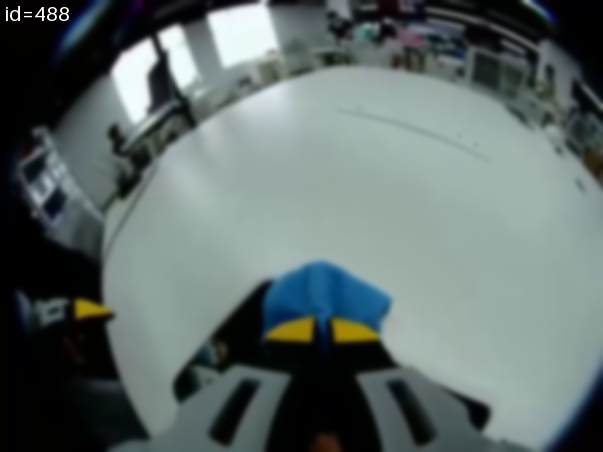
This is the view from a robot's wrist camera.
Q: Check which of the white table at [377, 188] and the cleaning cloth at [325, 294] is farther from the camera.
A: white table
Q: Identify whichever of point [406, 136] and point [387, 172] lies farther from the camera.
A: point [406, 136]
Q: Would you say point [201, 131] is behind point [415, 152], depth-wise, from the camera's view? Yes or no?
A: yes
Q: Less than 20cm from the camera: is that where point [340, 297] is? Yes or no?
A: yes
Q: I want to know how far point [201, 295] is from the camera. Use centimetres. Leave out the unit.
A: 16.3
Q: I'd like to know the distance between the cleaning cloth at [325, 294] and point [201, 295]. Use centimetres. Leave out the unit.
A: 12.5
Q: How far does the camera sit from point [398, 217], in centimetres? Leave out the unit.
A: 17.6
